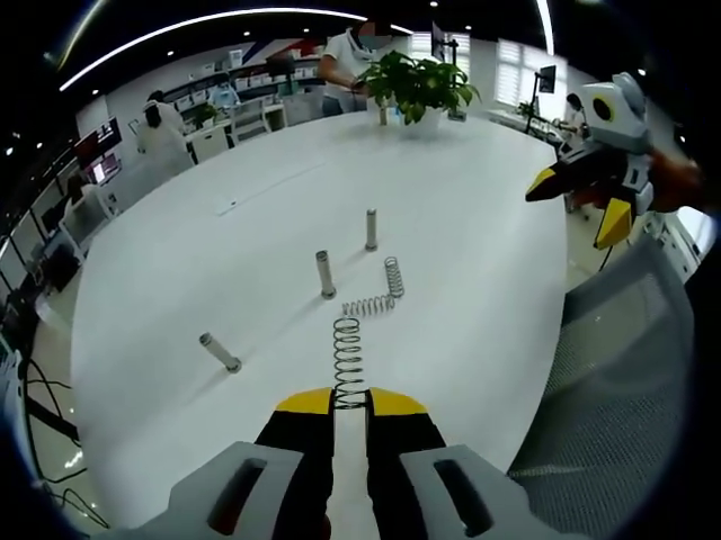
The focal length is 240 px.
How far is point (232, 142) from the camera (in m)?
2.243
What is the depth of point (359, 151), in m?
0.597
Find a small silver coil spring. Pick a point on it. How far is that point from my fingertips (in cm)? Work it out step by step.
Where the fingertips would meet: pixel (360, 391), depth ~ 11.6 cm
Small silver coil spring: pixel (379, 304), depth ~ 24.9 cm
Forward = object depth - fingertip depth = 24.9 - 11.6 = 13.3 cm
Right of the fingertips ~ 2.3 cm
Down from the fingertips ~ -3.4 cm
Total distance = sqrt(forward**2 + right**2 + down**2) = sqrt(13.3**2 + 2.3**2 + (-3.4)**2) = 13.9 cm
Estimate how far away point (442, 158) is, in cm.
55.7
